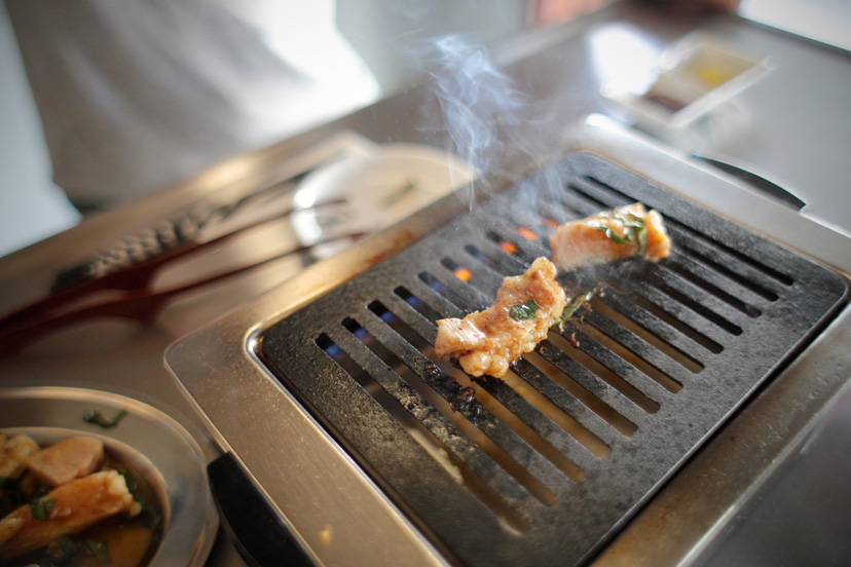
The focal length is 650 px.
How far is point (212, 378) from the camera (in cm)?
33.4
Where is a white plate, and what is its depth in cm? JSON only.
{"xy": [374, 191], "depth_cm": 55.8}
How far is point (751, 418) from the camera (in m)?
0.305
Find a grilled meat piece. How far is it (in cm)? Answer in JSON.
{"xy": [505, 323], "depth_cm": 33.2}
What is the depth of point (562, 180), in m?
0.425
